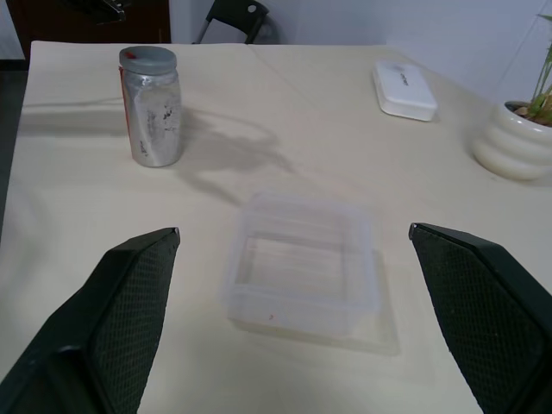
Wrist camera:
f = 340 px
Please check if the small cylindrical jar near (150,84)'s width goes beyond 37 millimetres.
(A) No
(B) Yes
B
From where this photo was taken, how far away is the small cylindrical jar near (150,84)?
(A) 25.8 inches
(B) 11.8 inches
B
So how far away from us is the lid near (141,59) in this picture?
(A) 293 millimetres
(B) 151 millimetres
A
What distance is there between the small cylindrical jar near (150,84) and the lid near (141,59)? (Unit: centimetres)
2.1 centimetres
